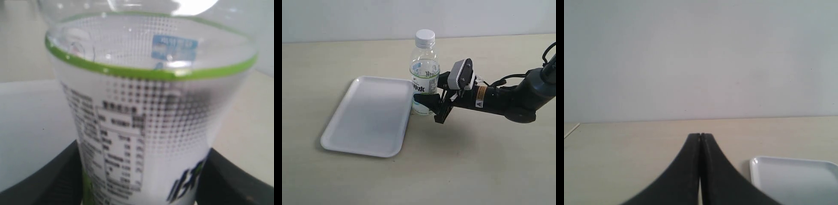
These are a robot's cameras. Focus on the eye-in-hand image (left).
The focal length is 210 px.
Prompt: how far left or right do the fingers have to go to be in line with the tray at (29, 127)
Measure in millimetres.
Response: left 122 mm

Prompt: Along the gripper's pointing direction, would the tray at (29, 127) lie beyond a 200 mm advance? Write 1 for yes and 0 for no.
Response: 0

